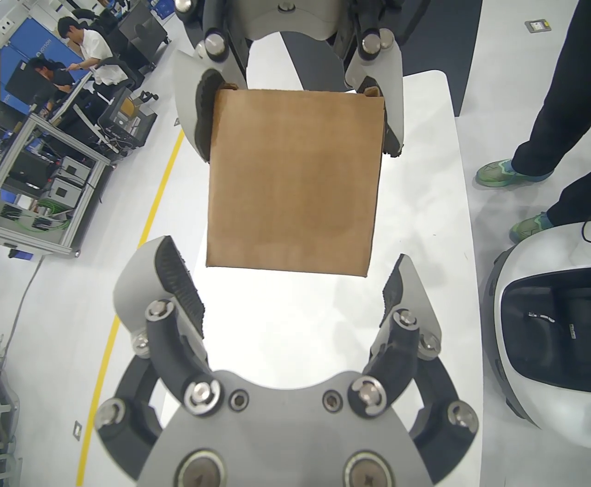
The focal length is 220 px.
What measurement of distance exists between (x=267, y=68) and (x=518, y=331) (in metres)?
2.49

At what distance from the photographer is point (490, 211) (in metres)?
0.90

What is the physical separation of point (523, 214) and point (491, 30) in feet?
4.21

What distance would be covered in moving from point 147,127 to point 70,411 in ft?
9.40

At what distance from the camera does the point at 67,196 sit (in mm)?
2229

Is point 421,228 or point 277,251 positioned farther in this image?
point 421,228

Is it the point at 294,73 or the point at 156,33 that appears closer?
the point at 294,73

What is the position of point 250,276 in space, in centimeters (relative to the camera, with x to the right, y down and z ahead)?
(-8.5, 6.6, 49.8)

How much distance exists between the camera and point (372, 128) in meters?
0.10

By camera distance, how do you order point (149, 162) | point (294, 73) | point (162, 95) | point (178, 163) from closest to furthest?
point (294, 73), point (178, 163), point (149, 162), point (162, 95)

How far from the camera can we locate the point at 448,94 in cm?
43.1

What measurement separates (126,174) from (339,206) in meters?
3.09

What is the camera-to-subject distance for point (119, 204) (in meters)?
2.29

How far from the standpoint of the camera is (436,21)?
0.72 meters

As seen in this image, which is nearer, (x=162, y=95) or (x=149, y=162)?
(x=149, y=162)

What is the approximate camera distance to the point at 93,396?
60.32 inches

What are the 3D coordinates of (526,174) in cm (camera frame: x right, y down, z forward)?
(96.1, -29.4, 81.8)

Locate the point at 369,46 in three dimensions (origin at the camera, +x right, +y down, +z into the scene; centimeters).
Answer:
(3.6, -8.9, 9.3)

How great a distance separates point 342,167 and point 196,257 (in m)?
1.61

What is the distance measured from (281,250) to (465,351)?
355mm

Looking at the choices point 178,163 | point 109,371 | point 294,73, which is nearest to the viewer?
point 109,371

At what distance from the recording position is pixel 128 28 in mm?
2819

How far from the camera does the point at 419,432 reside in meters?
0.06
